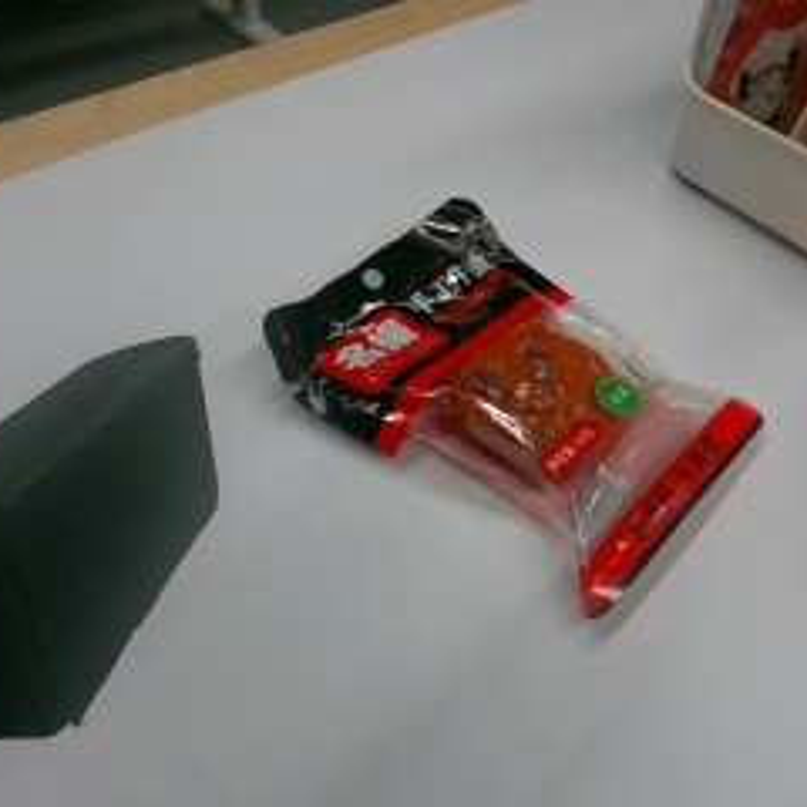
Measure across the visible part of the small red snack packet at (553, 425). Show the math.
Actual span ≈ 15.2 cm
Opposite edges: (346, 273), (680, 518)
Span in pixels = √((680 - 346)² + (518 - 273)²) = 414 px
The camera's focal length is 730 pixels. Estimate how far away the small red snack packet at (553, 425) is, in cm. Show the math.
Distance = focal length × actual span / span in pixels = 730 × 15.2 / 414 = 26.8 cm
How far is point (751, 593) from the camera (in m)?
0.231
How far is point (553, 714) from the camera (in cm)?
20.0
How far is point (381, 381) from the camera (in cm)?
24.6
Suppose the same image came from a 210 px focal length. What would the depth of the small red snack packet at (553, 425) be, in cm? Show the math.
Distance = focal length × actual span / span in pixels = 210 × 15.2 / 414 = 7.7 cm
